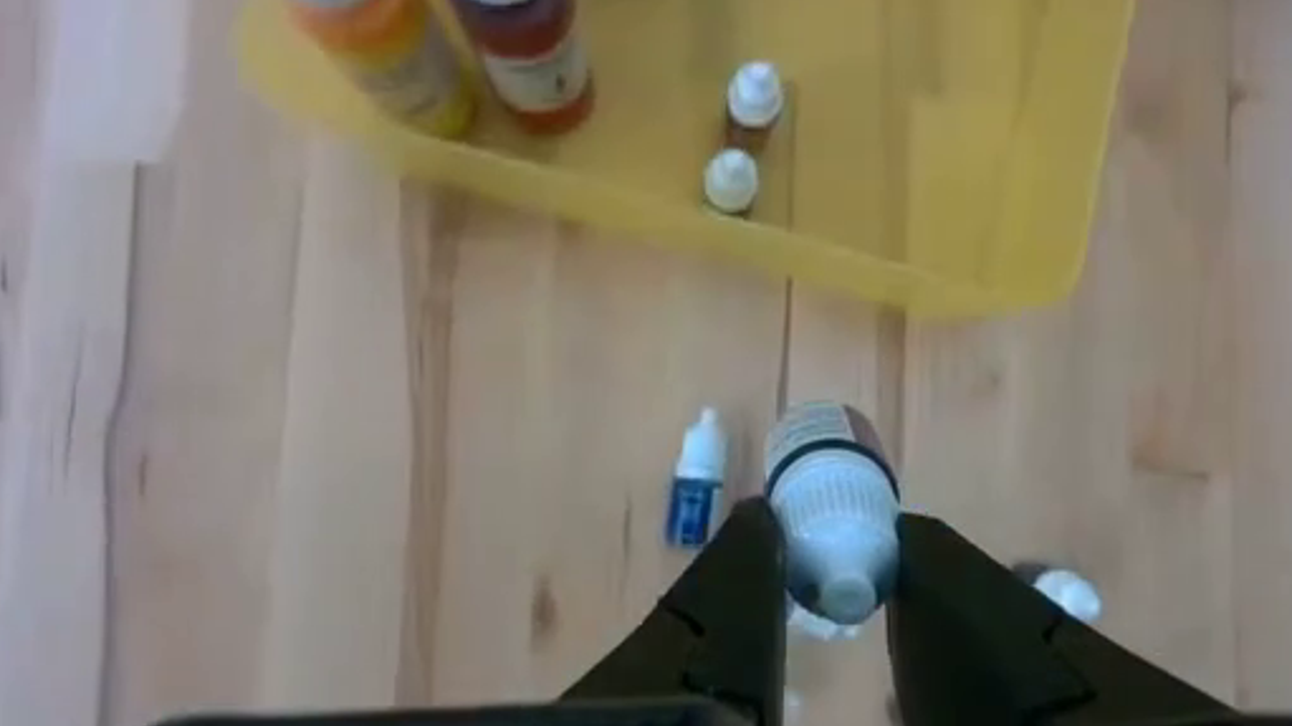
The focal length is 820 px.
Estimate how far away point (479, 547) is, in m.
0.28
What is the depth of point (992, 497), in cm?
30.5
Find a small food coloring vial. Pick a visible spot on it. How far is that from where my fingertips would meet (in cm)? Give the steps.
Where the fingertips would meet: pixel (846, 543), depth ≈ 11.0 cm
Small food coloring vial: pixel (830, 499), depth ≈ 10.1 cm
Ahead = object depth - fingertip depth = 10.1 - 11.0 = -0.9 cm
Right of the fingertips ≈ -0.3 cm
Down from the fingertips ≈ -0.7 cm
Distance = √(ahead² + right² + down²) = √((-0.9)² + (-0.3)² + (-0.7)²) = 1.2 cm
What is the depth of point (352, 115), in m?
0.27
